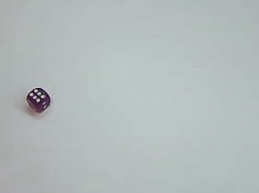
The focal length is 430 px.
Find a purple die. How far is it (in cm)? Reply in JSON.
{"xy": [38, 99], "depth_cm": 29.0}
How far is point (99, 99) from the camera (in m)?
0.31
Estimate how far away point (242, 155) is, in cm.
28.8
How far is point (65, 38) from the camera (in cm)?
33.3
